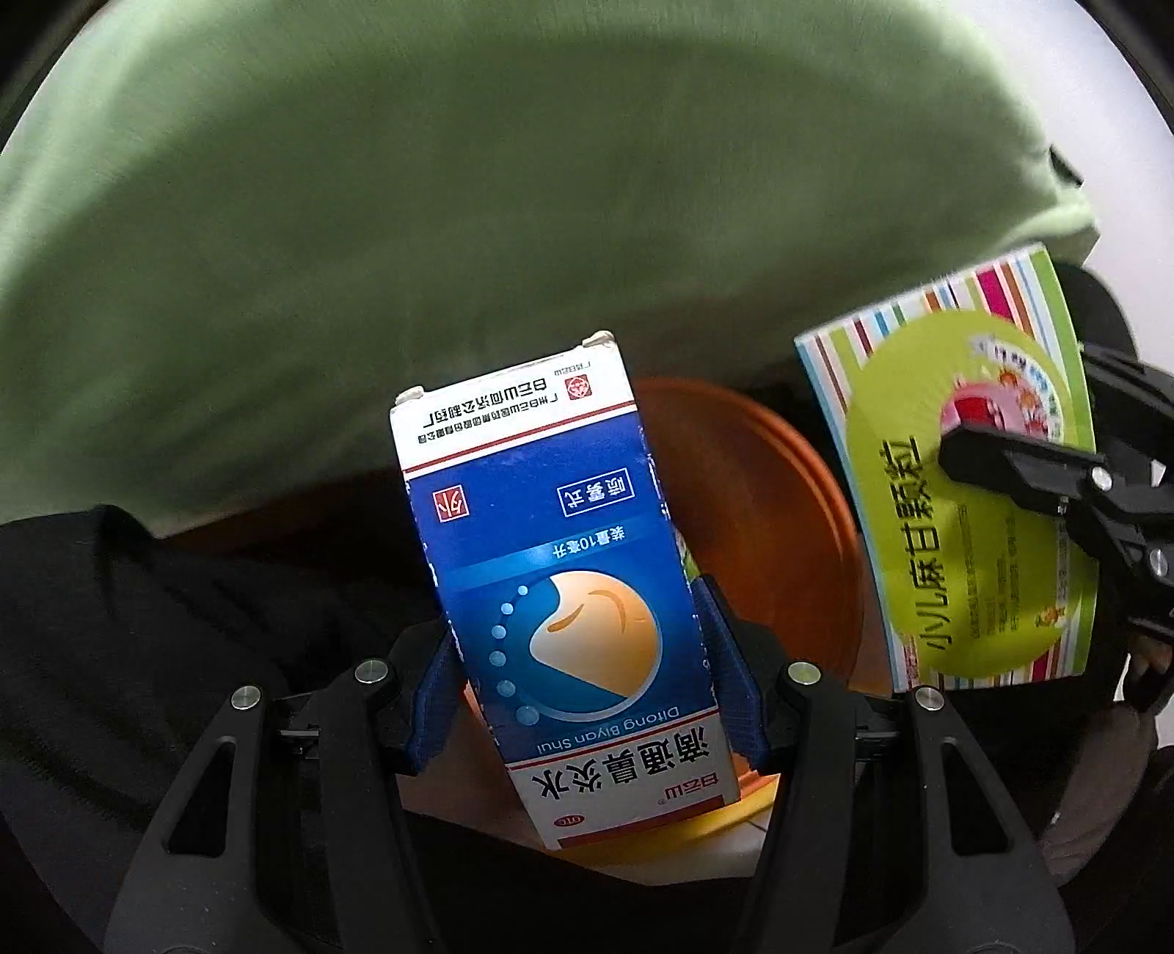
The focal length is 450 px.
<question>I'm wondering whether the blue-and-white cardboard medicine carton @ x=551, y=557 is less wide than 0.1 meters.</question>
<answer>Yes.</answer>
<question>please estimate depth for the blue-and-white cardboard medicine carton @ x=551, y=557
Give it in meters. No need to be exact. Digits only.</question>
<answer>0.09</answer>
